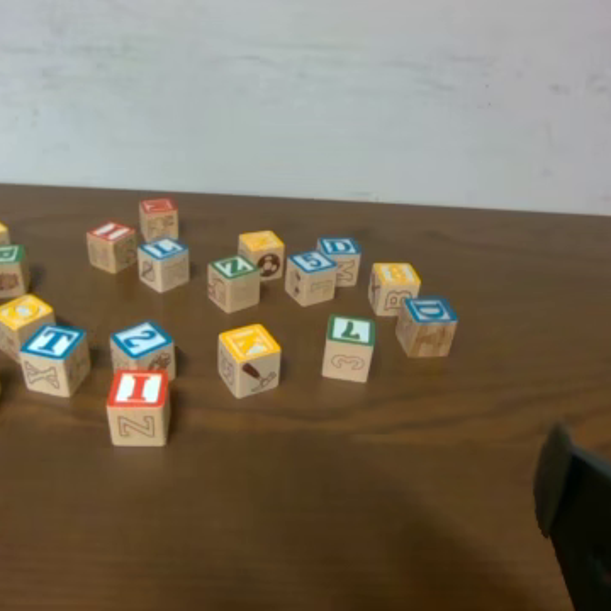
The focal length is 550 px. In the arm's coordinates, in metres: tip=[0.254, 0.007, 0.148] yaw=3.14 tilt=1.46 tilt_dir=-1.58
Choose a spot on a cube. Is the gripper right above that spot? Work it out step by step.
Cube: pixel (250, 353)
Going straight down, the gripper lands: below the image
Gap right in the image ≈ 0.000 m
Gap up in the image ≈ 0.203 m
Image right, in the arm's axes = (cos(yaw), sin(yaw)) = (cos(3.14), sin(3.14)) = (-1.000, 0.002)
Image up, in the arm's axes = (-sin(yaw), cos(yaw)) = (-0.002, -1.000)
Move = gap right * image right + gap up * image up = 0.000 * (-1.000, 0.002) + 0.203 * (-0.002, -1.000) = (0.000, -0.203) m
New position = tip + move = (0.254, 0.007) + (0.000, -0.203) = (0.254, -0.196) m
Length of the move = sqrt(0.000^2 + (-0.203)^2) = 0.203 m
Lined up (within 0.02 m)? 0.203 >= 0.02, so no
